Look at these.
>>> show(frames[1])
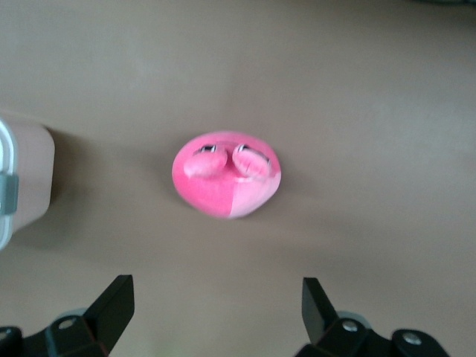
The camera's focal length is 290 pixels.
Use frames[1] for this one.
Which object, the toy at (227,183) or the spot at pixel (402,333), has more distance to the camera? The toy at (227,183)
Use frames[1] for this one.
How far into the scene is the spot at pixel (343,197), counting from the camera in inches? About 22.5 in
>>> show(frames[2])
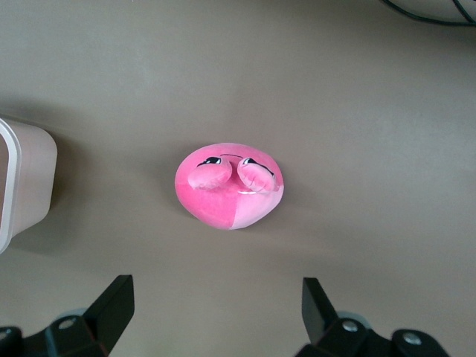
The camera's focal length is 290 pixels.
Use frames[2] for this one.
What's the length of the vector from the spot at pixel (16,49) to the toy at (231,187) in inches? About 19.6 in
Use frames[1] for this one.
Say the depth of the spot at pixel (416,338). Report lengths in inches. About 3.7 in
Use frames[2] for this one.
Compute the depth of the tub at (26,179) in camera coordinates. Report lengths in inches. About 18.0 in
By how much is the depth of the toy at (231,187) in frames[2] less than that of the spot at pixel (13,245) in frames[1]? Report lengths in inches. 7.7 in
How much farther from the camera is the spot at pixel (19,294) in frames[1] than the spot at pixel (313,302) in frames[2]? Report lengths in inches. 19.7 in
